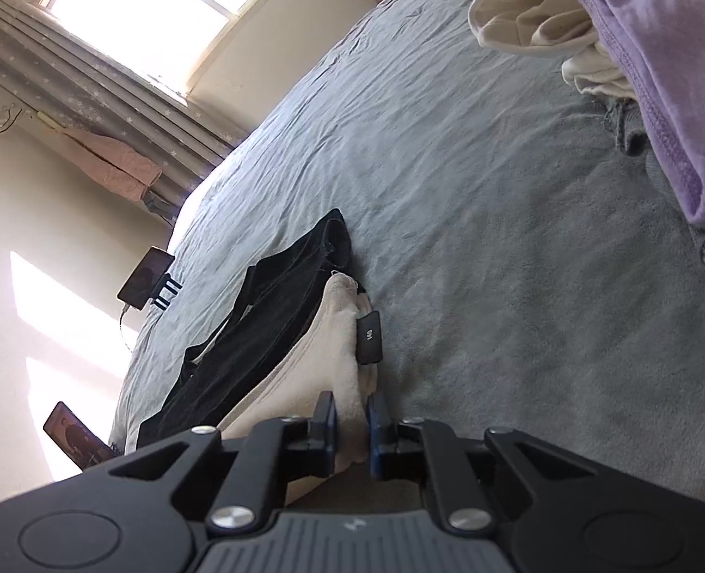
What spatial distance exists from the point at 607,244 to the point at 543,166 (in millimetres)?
78

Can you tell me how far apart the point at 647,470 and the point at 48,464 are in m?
1.513

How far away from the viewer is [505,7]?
0.186 meters

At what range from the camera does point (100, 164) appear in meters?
2.008

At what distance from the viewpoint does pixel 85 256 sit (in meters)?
1.816

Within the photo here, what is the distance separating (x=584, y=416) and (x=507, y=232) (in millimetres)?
113

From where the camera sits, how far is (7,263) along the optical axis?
4.394ft

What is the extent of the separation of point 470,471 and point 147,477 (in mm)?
64

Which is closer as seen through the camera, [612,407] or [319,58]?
[612,407]

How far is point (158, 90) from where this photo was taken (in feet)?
6.636

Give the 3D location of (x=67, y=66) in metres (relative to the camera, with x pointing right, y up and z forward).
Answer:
(-1.763, 1.396, 1.769)

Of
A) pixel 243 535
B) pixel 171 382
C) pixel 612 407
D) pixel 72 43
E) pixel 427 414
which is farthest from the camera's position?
pixel 72 43

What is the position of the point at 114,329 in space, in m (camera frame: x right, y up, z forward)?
(-1.122, -0.194, 1.665)

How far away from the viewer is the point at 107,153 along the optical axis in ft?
6.609

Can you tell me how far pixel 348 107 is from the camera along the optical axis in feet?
2.036

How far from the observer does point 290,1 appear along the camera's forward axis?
6.591ft

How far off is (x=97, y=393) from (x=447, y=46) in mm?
1636

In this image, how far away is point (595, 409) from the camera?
0.408 ft

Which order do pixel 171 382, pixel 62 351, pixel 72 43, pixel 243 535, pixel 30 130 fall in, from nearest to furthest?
pixel 243 535
pixel 171 382
pixel 62 351
pixel 72 43
pixel 30 130

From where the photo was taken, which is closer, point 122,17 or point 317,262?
point 317,262

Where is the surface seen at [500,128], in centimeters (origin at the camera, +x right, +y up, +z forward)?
(11.0, 11.9, 27.2)

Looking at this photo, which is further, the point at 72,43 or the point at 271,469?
the point at 72,43

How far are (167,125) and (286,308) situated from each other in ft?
7.748
